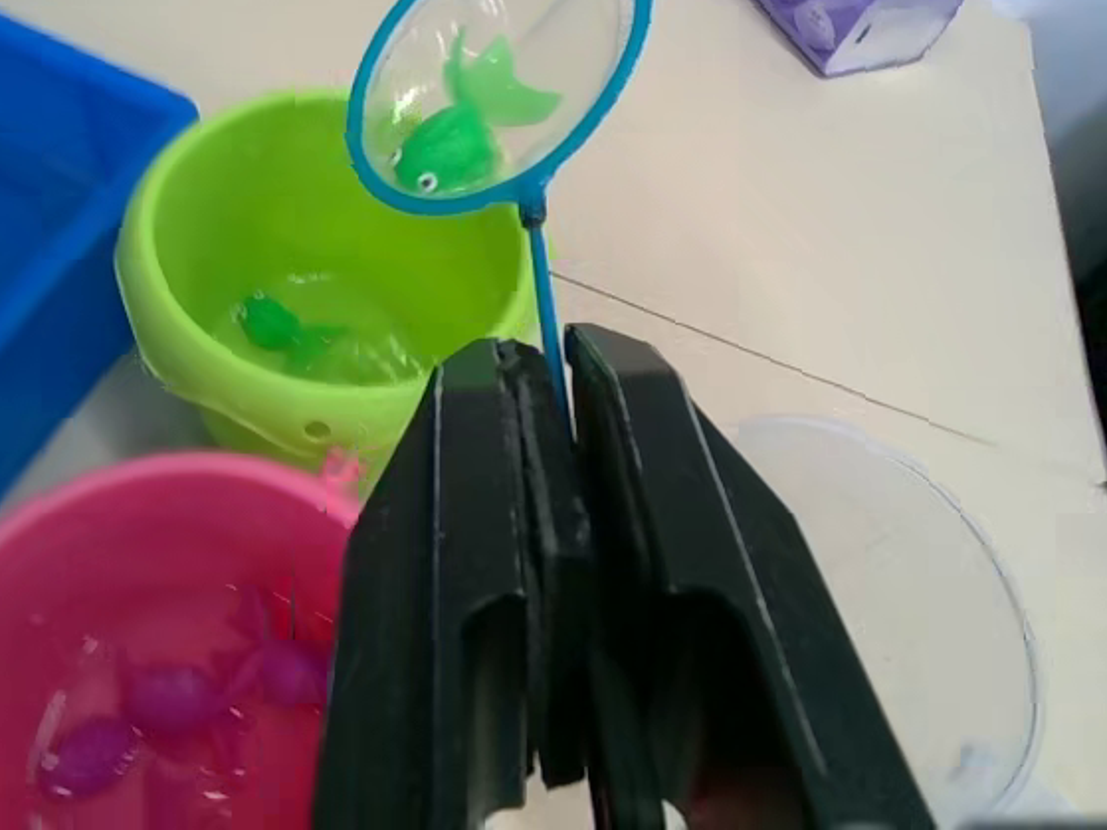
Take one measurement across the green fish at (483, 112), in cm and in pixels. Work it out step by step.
Real span ≈ 3.4 cm
Edges: (442, 190), (512, 59)
Span in the image = sqrt((512 - 442)^2 + (190 - 59)^2) = 149 px
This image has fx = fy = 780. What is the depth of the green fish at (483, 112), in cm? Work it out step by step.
Distance = focal length * real span / span in the image = 780 * 3.4 / 149 = 17.8 cm
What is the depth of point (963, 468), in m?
0.35
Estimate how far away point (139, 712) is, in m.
0.20
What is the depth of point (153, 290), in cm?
19.1
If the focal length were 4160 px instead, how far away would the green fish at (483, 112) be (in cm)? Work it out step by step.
Distance = focal length * real span / span in the image = 4160 * 3.4 / 149 = 94.9 cm
